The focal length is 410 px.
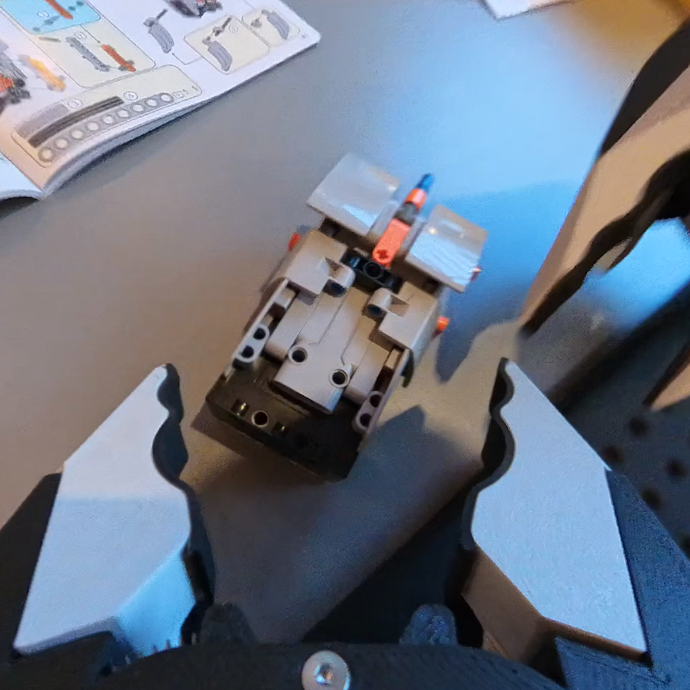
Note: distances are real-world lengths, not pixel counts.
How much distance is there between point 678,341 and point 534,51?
0.224 meters

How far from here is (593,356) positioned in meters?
0.218

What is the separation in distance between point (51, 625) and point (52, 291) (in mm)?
160

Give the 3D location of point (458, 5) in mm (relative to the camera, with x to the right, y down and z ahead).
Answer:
(76, -227, 310)

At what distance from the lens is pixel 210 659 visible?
0.047 meters

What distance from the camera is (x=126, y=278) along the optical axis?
185 mm

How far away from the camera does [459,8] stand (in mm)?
309

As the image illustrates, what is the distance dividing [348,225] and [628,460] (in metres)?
0.154

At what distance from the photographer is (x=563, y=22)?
0.328 m

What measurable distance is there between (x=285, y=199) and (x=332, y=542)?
0.549ft

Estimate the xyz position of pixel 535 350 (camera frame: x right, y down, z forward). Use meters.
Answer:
(0.098, 0.004, 0.212)

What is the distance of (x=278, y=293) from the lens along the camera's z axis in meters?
0.145

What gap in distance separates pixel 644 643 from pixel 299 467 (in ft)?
0.424

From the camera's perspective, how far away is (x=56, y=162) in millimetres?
190

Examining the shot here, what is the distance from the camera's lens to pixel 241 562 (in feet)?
0.484

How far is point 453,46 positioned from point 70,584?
1.135ft

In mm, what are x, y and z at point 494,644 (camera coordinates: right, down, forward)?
(25, 51, 64)

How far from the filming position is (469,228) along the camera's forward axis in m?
0.165
